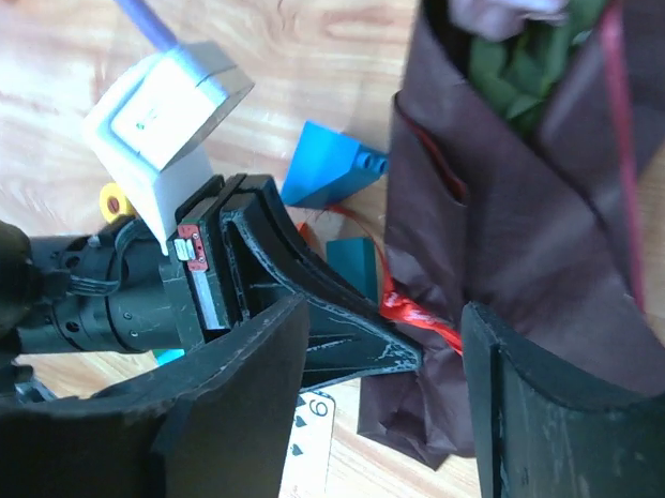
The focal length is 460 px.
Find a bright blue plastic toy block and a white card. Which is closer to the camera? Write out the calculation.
Bright blue plastic toy block: pixel (334, 167), depth ≈ 23.9 cm
White card: pixel (316, 406), depth ≈ 28.4 cm
Compare the depths: 23.9 < 28.4
Closer to the camera: bright blue plastic toy block
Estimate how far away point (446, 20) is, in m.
0.166
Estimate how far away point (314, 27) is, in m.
0.284
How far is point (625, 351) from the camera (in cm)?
17.4
